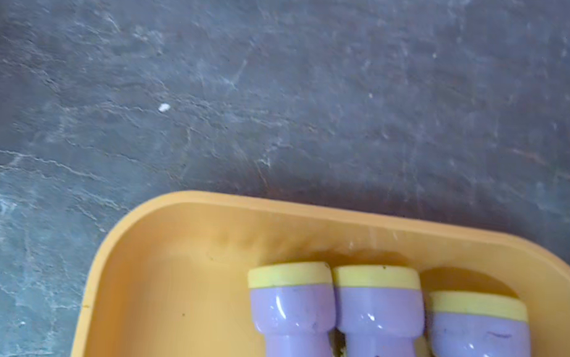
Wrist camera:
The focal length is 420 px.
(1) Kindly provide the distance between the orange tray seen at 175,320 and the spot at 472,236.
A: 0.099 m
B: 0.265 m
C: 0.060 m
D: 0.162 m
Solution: D
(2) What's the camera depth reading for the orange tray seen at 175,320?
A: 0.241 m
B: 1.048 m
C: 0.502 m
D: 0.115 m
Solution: A
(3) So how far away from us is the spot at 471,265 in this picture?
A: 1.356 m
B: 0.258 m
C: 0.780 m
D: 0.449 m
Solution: B
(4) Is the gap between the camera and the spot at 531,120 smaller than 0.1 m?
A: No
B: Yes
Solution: A
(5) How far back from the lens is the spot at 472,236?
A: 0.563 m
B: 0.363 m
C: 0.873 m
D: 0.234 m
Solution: D
